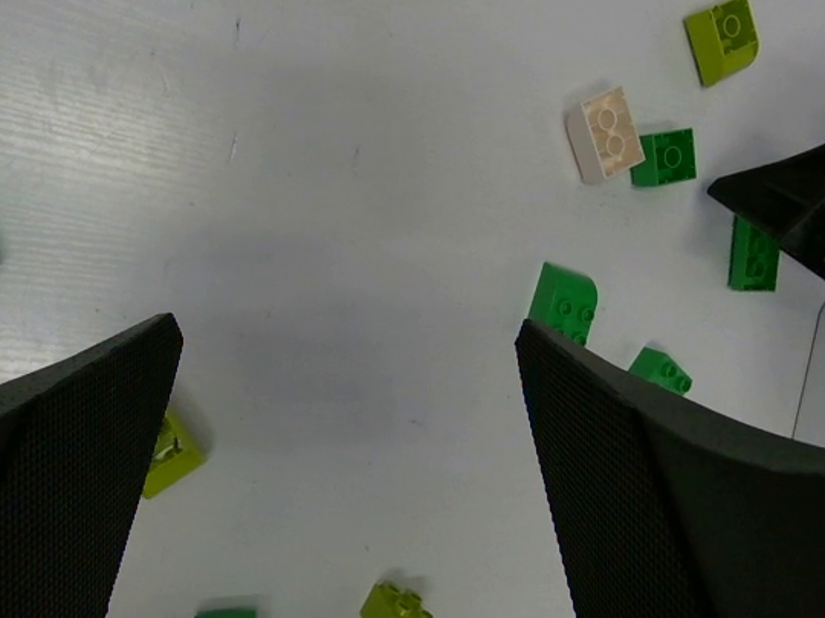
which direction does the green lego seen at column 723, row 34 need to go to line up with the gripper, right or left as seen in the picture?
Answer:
left
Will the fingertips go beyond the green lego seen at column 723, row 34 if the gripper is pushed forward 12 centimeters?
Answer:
no
